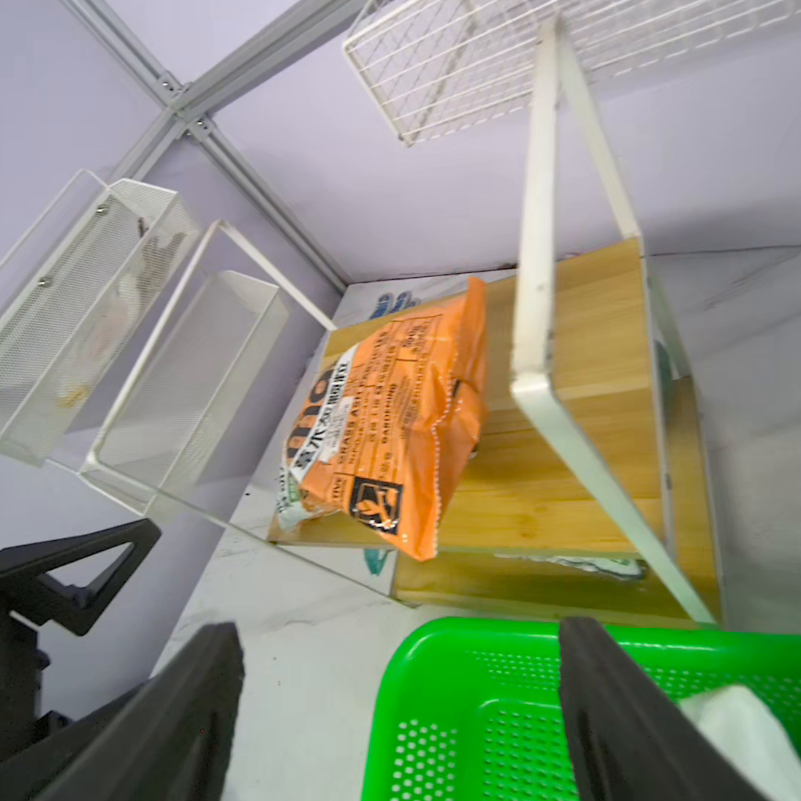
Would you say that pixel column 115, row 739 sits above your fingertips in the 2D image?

No.

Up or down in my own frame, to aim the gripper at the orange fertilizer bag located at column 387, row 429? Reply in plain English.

For pointing at the orange fertilizer bag located at column 387, row 429, the required vertical shift in the gripper's own frame is down.

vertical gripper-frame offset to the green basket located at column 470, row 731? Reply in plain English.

Looking through the wrist camera, the vertical separation between the gripper's forward line and the green basket is 0.362 metres down.

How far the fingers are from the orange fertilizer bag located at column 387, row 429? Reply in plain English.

The orange fertilizer bag lies roughly 0.176 metres from the fingertips.

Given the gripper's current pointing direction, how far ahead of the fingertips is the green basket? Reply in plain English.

Depth-wise, along the approach, the green basket lies in front of the fingers by 0.186 metres.

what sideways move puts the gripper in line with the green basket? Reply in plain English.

The arm's lateral step to align the jaws with the green basket is 0.066 metres to the right.

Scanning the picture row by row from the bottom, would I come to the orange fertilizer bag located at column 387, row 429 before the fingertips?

No.

